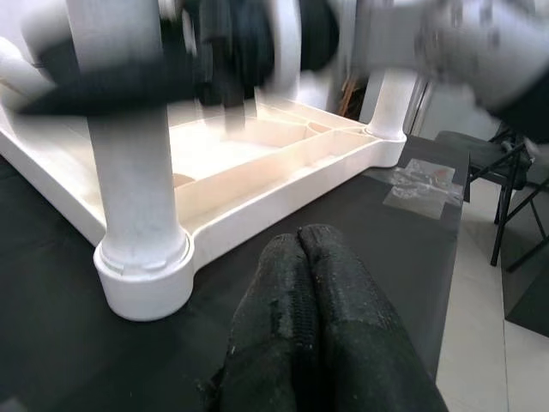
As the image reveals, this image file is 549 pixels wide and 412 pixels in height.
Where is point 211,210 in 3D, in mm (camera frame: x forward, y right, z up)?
(324, -60, -5)

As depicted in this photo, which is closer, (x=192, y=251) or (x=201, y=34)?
(x=201, y=34)

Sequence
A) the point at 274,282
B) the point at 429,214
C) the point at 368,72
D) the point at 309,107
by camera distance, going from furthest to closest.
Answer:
the point at 309,107, the point at 429,214, the point at 368,72, the point at 274,282

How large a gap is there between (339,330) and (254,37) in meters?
0.132

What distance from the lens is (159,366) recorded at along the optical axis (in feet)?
0.664

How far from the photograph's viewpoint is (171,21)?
15.4cm

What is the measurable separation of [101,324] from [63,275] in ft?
0.189

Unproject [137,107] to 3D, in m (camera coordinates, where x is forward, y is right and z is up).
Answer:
(0.146, -0.058, 0.041)

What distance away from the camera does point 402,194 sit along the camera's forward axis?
1.407 ft

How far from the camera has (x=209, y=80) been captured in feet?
0.494

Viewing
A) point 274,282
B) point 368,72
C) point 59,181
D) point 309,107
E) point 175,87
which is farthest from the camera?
point 309,107

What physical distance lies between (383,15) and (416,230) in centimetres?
23.6

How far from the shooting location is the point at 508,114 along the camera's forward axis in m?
0.182

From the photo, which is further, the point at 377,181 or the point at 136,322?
the point at 377,181

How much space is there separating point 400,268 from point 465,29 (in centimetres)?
19.8

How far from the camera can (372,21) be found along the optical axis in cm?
18.5

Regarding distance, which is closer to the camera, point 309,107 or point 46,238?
point 46,238

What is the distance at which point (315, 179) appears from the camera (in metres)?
0.361

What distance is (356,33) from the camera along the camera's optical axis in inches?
7.49

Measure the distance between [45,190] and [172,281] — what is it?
180mm

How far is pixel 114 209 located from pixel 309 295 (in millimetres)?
161

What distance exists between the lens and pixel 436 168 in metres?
0.507

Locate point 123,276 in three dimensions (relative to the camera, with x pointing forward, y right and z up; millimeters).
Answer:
(210, -92, -43)
